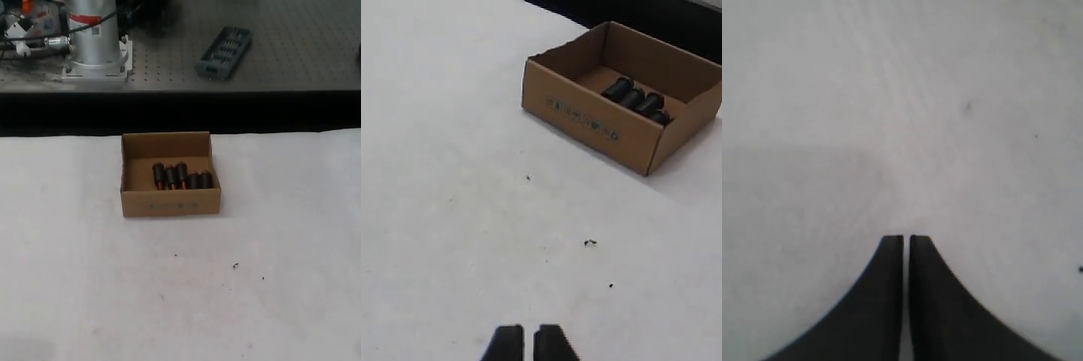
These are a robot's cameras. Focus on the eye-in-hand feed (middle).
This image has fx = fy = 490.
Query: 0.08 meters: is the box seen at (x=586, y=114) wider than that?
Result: yes
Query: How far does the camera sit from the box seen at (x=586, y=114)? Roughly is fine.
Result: 0.45 meters
